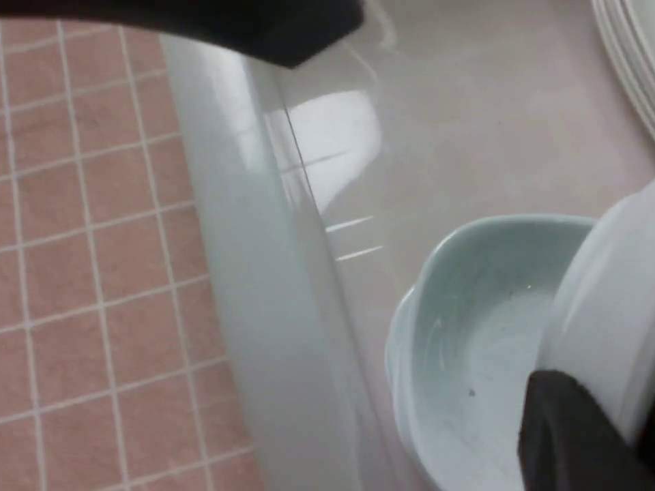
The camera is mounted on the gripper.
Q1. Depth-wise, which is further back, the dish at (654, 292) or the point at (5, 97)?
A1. point at (5, 97)

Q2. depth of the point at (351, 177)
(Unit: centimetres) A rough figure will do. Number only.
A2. 35

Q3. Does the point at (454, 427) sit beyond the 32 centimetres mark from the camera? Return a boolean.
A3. false

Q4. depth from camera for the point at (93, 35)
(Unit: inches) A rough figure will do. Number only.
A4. 15

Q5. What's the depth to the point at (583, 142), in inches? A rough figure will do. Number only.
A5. 13

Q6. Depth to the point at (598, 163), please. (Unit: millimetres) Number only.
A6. 338

